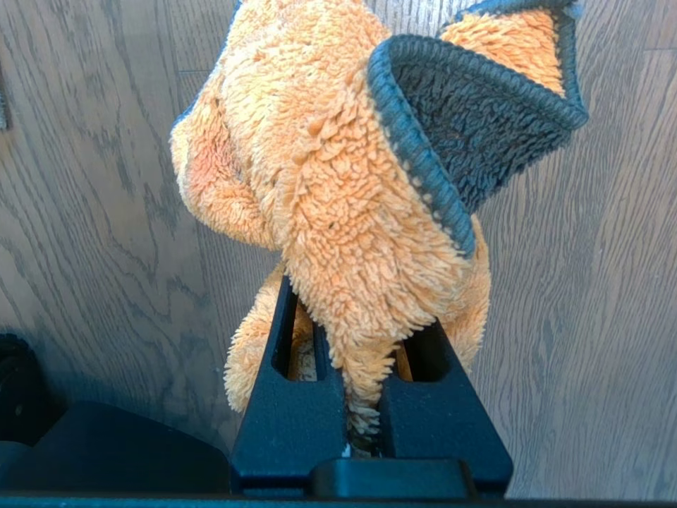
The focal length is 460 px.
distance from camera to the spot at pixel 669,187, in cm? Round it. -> 45
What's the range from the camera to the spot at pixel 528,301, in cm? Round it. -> 50
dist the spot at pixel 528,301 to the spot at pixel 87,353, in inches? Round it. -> 19
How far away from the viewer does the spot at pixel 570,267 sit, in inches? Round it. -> 19
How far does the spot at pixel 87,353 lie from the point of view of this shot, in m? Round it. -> 0.48
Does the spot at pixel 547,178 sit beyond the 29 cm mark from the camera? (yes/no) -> yes
